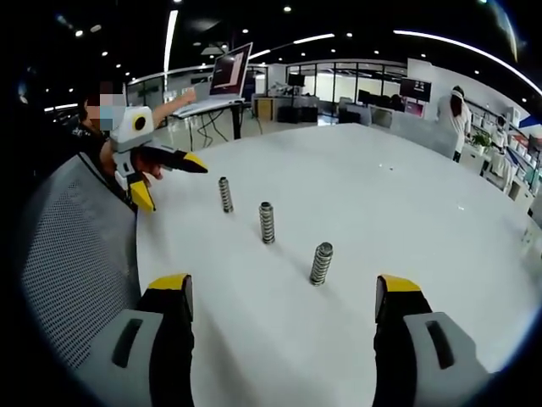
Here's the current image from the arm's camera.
- What distance separates the spot at (x=177, y=246) from the camera? [centimetres] Roughly is fine. Number only.
= 22
- How far away does the spot at (x=354, y=131) sit from the point where this was shot? [centimetres] Roughly is fine. Number only.
= 85
- Can you tell how far the spot at (x=406, y=164) is from the camera? [centimetres] Roughly is fine. Number only.
= 49
- How far is the spot at (x=251, y=72) from where the picture was taken? [centimetres] Roughly is fine. Number only.
= 470
- Measure how much further back the spot at (x=330, y=67) is relative to the spot at (x=417, y=243). [centimetres] Roughly is fine. Number only.
= 401
- Tell me how far into the scene the spot at (x=329, y=183) sits, measured from the camera. [centimetres] Roughly is fine. Number only.
= 36
